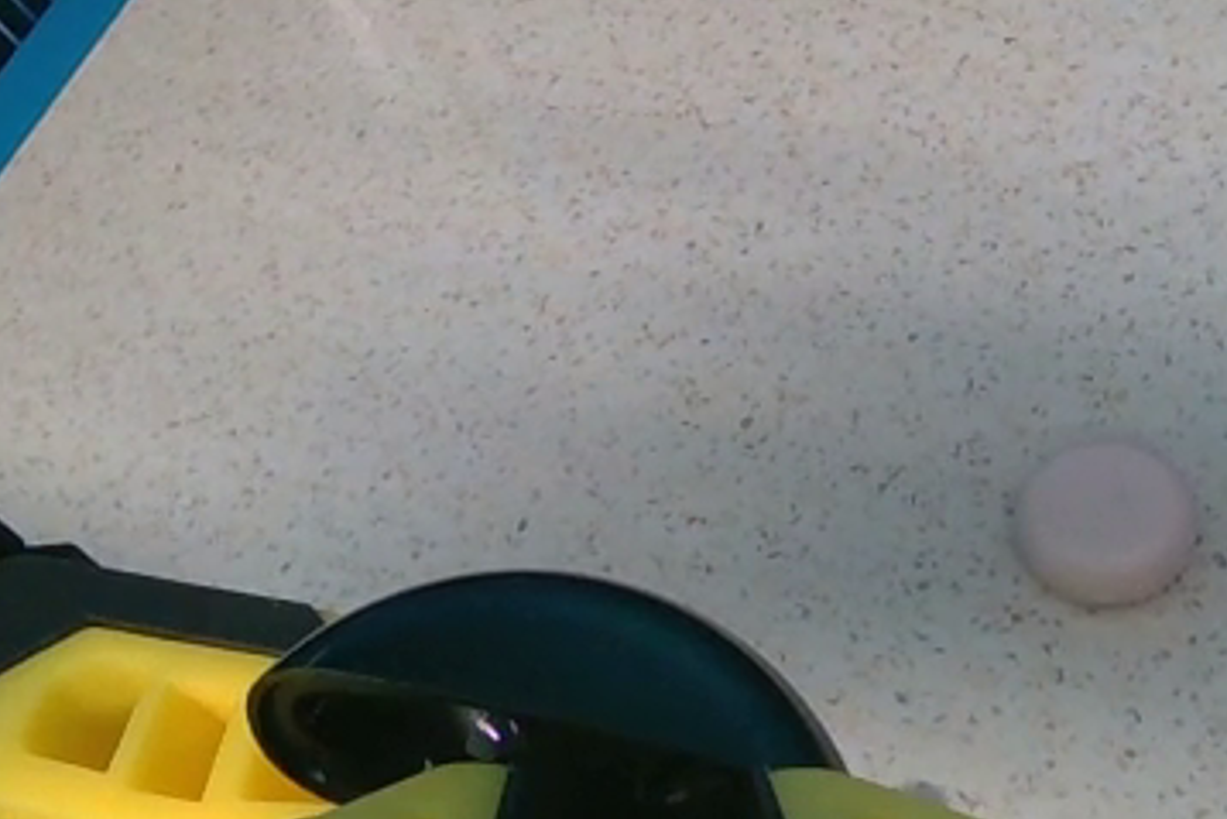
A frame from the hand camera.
The closed pink case has a width of 2.0 inches.
